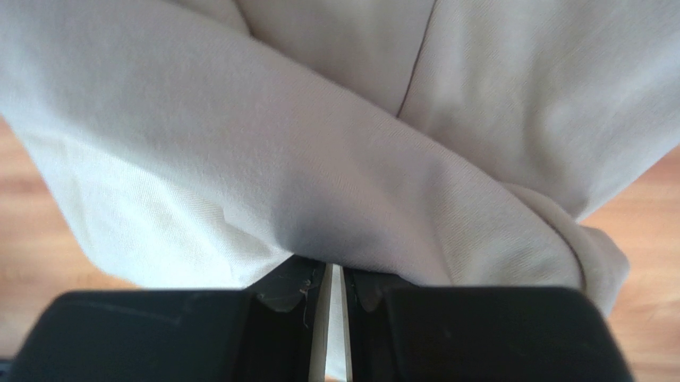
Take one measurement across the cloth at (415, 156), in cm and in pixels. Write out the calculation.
Physical size ≈ 23.2 cm
Edges: (31, 156), (661, 156)
Size in pixels = 661 - 31 = 630 px
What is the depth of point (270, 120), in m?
0.099
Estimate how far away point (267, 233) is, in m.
0.105
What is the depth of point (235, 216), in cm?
10.8
